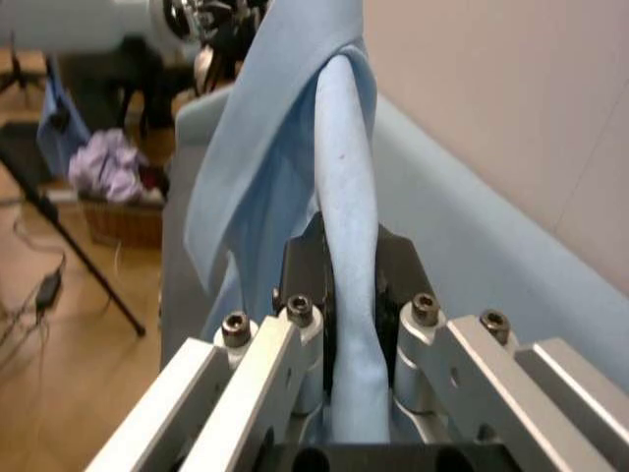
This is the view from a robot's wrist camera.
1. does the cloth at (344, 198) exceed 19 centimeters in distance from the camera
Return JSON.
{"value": false}
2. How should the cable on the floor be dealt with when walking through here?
Step over it carefully.
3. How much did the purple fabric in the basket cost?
The photo can't show what it cost.
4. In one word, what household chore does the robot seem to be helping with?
Laundry
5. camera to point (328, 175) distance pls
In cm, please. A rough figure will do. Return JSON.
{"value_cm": 12}
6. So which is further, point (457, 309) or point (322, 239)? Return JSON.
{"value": "point (457, 309)"}
